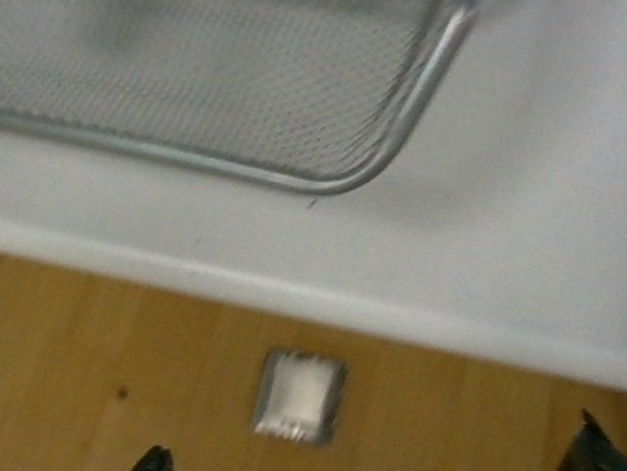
- depth diff the surface at (13, 399) - the surface at (598, 306): 834 millimeters
- the surface at (86, 254) depth value: 315 millimeters
- larger camera distance the surface at (577, 17) or the surface at (0, 378): the surface at (0, 378)
- direct distance the surface at (86, 254)–the surface at (495, 300): 171 millimeters
- the surface at (495, 300) range from camera: 292 millimeters
- camera depth of the surface at (373, 283): 298 millimeters
